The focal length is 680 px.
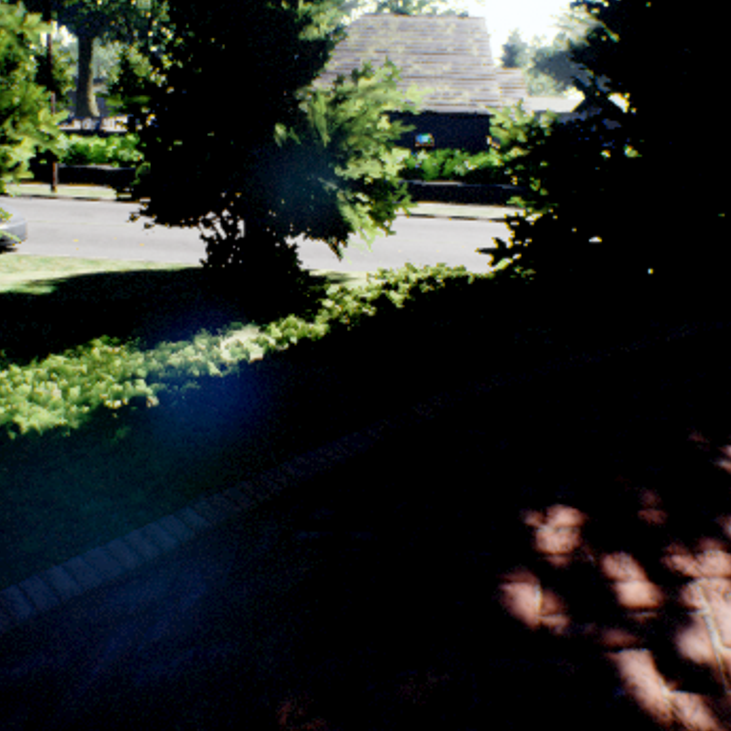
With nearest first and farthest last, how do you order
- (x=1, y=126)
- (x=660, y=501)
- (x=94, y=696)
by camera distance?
1. (x=94, y=696)
2. (x=660, y=501)
3. (x=1, y=126)

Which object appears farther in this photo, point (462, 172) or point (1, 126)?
point (462, 172)

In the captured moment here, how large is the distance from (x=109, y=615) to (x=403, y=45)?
31.2m

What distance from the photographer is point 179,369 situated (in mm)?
5319

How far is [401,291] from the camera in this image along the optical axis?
8225mm

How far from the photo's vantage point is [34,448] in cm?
331

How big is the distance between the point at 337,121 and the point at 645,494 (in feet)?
18.0

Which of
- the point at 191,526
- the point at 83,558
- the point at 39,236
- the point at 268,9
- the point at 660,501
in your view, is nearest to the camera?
the point at 83,558

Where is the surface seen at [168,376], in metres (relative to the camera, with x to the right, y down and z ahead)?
(-1.47, 0.06, 4.86)

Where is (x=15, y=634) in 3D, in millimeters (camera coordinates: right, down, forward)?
(-1159, 871, 2217)

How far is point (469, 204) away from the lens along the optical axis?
2589 cm

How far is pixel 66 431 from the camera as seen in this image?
381 centimetres

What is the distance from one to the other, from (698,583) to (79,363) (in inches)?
168

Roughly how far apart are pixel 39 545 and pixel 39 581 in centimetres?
38

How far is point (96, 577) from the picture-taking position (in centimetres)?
244

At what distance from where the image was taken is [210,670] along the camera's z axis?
221cm

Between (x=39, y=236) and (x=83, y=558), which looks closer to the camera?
(x=83, y=558)

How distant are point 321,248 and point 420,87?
14843 mm

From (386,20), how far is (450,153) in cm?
944

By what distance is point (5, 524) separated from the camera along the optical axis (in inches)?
110

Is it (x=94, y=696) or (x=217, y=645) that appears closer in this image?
(x=94, y=696)

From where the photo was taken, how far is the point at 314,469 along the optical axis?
330 centimetres

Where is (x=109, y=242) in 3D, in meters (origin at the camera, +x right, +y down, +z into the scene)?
(-6.28, -3.01, 15.51)
